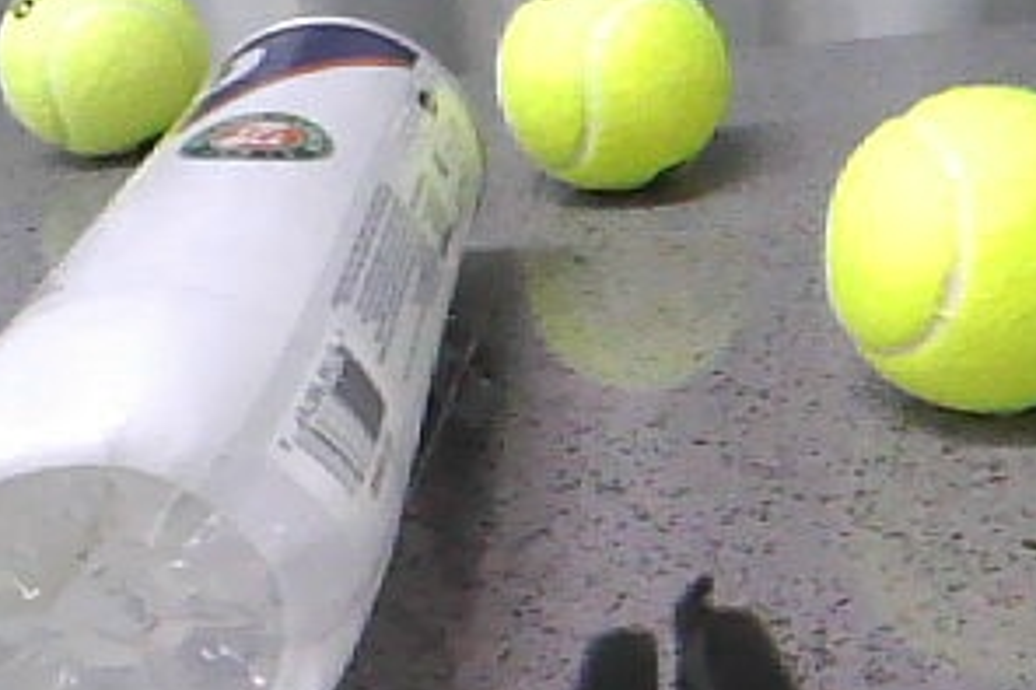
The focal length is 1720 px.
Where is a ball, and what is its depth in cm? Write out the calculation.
Pixel: (992, 246)
Edges: (994, 85), (994, 415)
Size in pixels = 415 - 85 = 330 px
Actual size ≈ 6.6 cm
Depth = focal length · actual size / size in pixels = 1720 · 6.6 / 330 = 34.4 cm
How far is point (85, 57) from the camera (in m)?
0.573
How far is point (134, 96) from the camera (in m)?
0.585
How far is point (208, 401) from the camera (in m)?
0.257
